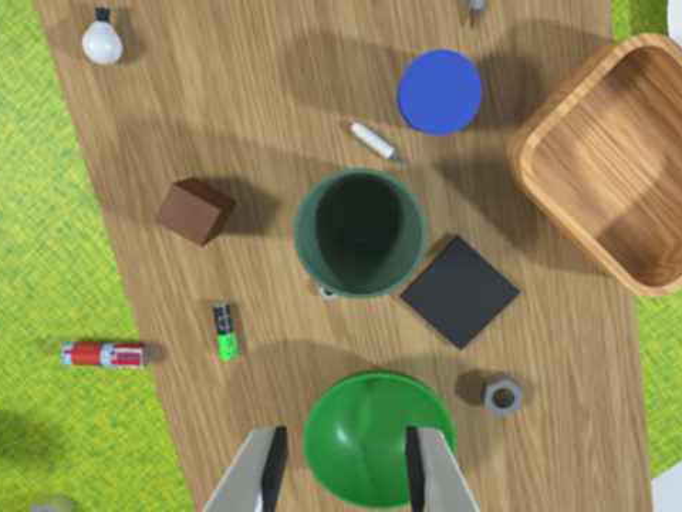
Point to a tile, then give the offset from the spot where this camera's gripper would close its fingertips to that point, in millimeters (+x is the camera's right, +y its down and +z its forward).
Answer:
[459, 293], offset (101, -8, 339)

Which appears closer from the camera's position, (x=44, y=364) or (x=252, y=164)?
(x=252, y=164)

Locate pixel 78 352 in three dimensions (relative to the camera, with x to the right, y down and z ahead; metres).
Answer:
(-0.229, 0.084, 0.482)

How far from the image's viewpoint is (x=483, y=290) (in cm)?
45.7

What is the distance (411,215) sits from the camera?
37.9 cm

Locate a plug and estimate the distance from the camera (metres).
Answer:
[375, 142], 0.431 metres

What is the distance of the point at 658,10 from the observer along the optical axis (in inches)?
15.85

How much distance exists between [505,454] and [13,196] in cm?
49.6

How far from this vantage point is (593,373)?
47.5 cm

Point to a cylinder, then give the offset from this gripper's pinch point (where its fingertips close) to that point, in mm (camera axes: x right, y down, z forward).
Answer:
(439, 93), offset (67, -154, 250)

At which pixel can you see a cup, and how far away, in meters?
(360,233), 0.456 meters

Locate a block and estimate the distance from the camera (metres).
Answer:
(195, 211), 0.416 metres

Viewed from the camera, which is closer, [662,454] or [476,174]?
[476,174]

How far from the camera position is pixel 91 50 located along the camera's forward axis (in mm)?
414

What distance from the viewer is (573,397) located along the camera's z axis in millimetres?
482

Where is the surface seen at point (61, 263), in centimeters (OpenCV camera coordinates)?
(-24.5, 0.7, 48.6)

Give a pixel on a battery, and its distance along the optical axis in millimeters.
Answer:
(225, 330), 474 millimeters

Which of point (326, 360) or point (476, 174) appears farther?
point (326, 360)

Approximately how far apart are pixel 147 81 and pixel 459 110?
252mm

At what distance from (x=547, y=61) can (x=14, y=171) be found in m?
0.449

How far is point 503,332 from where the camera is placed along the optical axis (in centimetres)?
47.2

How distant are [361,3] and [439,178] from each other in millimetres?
149

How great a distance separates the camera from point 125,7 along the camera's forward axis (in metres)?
0.430
